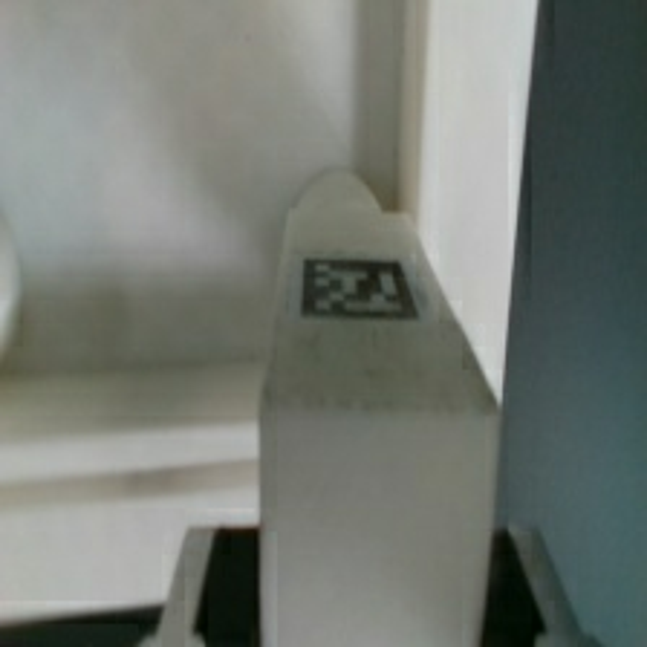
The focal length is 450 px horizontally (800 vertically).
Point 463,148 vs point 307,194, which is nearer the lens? point 463,148
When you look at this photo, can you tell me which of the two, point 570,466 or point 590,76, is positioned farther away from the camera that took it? point 570,466
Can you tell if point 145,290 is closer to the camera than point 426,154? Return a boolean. false
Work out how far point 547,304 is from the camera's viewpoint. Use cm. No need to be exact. 16 centimeters
